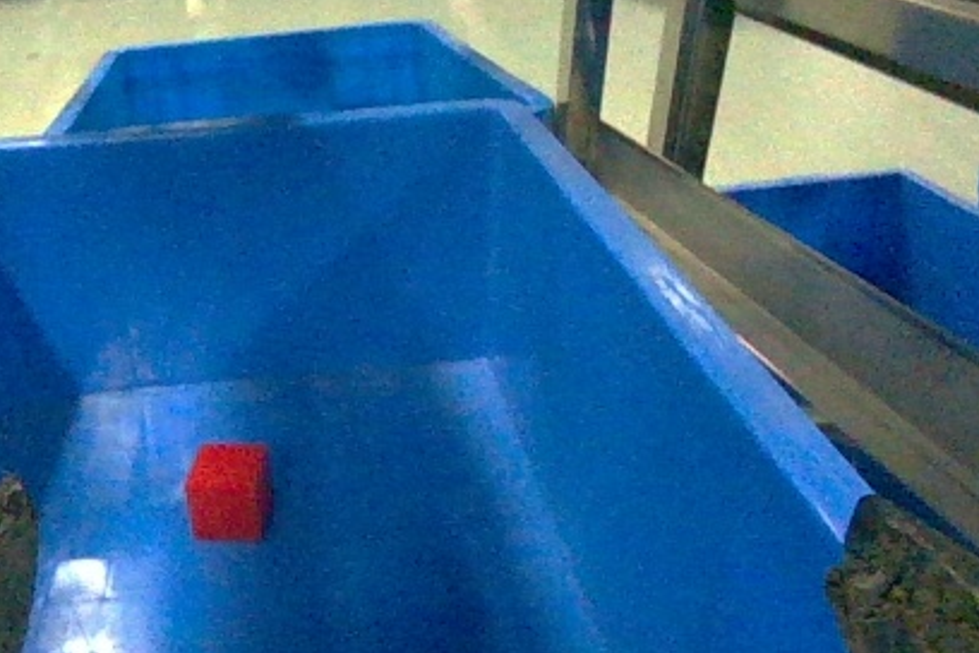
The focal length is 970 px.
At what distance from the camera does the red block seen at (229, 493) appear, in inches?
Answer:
18.7 inches
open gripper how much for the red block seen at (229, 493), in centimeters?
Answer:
4.3 centimeters
